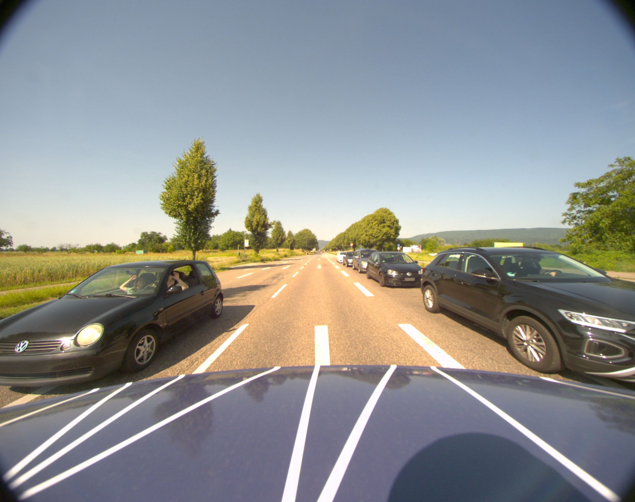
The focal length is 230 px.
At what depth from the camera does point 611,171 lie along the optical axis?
22.1m

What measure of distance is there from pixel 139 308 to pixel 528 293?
5521mm

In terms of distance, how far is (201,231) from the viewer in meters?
18.9

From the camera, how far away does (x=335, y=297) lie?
795 cm

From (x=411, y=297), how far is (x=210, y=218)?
17.4 m

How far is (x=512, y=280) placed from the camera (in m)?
4.17

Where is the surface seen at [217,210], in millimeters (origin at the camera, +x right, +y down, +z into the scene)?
(-9409, -3833, 21378)

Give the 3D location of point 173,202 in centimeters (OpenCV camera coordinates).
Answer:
(-1090, -367, 1715)

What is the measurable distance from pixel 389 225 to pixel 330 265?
58313 millimetres

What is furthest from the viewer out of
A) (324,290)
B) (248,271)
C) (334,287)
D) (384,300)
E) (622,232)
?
(622,232)

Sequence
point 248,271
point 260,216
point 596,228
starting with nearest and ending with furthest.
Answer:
point 248,271
point 596,228
point 260,216

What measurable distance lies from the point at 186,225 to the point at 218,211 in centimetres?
350

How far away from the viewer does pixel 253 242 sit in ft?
126

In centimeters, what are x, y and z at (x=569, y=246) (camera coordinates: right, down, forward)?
(2576, -45, 2295)

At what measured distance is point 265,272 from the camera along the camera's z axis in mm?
18127

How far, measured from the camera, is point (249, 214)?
128 feet

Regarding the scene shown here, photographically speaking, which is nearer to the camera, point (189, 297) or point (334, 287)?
point (189, 297)

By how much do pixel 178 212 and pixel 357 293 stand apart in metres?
16.4

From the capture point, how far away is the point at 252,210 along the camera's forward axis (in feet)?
125

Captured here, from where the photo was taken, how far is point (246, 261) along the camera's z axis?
32260mm

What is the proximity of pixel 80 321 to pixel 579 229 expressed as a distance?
119 feet

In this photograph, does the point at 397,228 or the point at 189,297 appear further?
the point at 397,228
